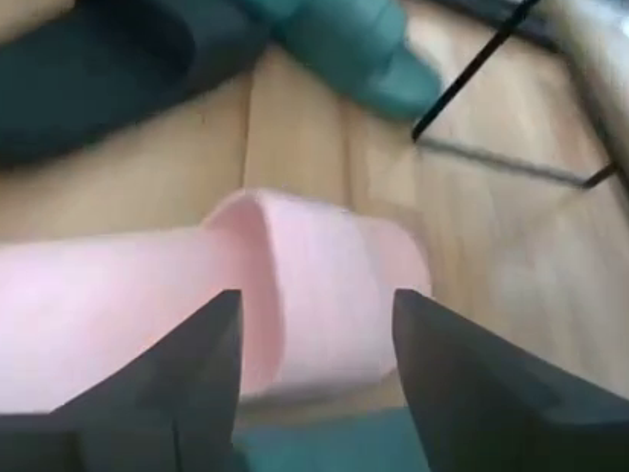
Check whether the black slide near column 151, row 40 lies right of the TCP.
No.
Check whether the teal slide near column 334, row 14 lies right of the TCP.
Yes.
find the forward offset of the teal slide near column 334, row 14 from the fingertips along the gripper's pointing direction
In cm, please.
30.3 cm.
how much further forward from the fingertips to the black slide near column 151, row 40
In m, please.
0.223 m.
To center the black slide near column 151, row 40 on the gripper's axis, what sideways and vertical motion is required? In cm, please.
8.8 cm left / 5.3 cm up.
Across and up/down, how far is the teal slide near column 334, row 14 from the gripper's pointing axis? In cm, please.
3.0 cm right / 7.1 cm up.
